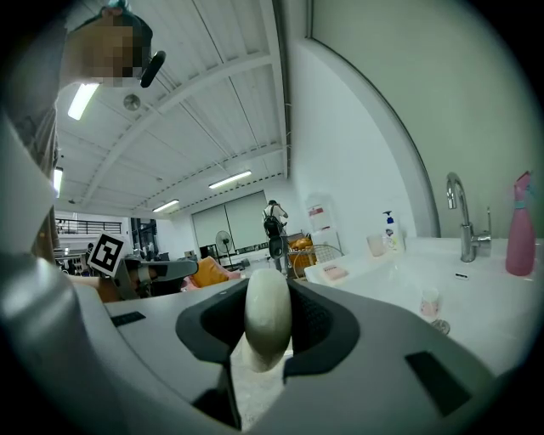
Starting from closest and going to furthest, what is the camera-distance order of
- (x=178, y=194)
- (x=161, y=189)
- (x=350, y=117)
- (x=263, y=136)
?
(x=350, y=117)
(x=263, y=136)
(x=161, y=189)
(x=178, y=194)

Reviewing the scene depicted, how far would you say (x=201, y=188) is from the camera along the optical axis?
4185 millimetres

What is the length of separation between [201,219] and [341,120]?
20.199 ft

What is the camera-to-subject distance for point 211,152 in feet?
8.33

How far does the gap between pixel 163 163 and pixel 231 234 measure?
370.1 centimetres

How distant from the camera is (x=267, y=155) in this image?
9.832 feet

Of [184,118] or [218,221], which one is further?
[218,221]

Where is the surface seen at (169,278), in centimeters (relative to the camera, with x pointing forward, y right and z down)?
(17.2, -17.5, 10.8)

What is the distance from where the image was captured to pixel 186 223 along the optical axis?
18.109 ft

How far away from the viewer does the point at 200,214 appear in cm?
551.6

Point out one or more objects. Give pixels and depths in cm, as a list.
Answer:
- pump bottle (388, 228): 48.8 cm
- soap dish (332, 272): 53.2 cm
- cup (374, 245): 52.9 cm

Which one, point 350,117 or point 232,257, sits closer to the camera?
point 350,117

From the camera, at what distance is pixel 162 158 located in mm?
2092

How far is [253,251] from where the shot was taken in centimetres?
508.1

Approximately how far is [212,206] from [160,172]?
2.98 m

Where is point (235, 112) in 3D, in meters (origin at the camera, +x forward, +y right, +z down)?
(1.716, -0.596, -1.682)

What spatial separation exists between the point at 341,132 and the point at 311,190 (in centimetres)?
150.7

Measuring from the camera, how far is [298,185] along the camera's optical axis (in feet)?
11.23
